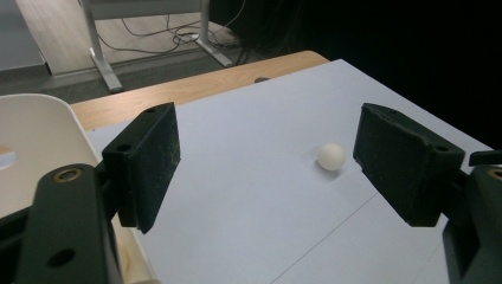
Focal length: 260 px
More than 0.015 m wide: is that true of the white ball at x=329, y=155? Reply YES or NO. Answer: YES.
